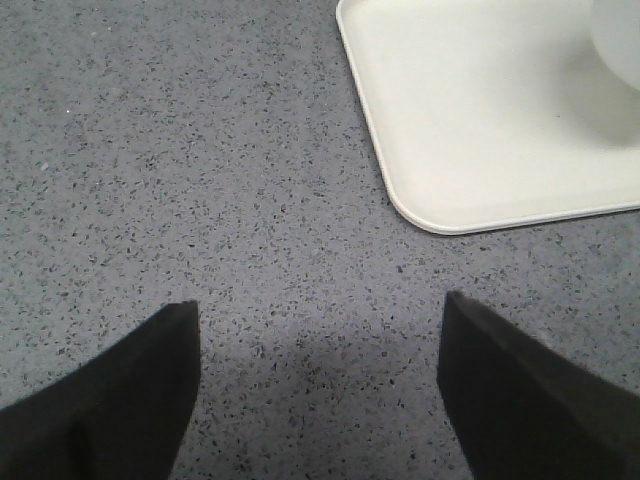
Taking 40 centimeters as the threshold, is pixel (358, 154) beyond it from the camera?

no

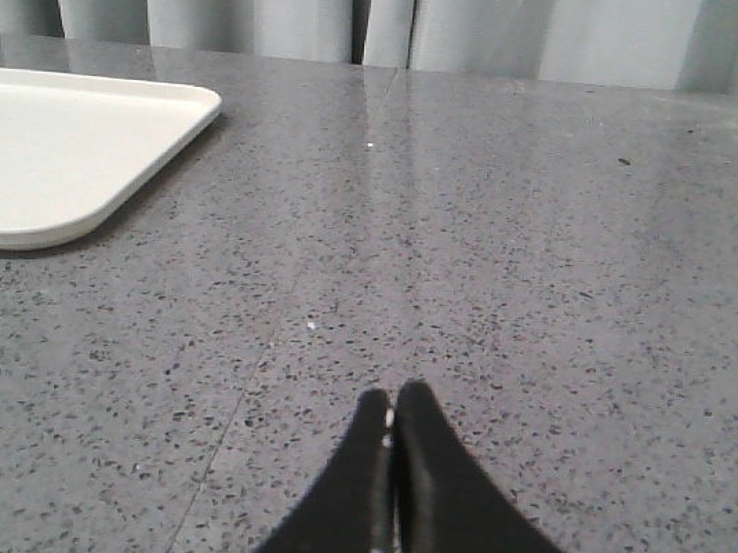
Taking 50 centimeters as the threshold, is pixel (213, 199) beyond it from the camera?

no

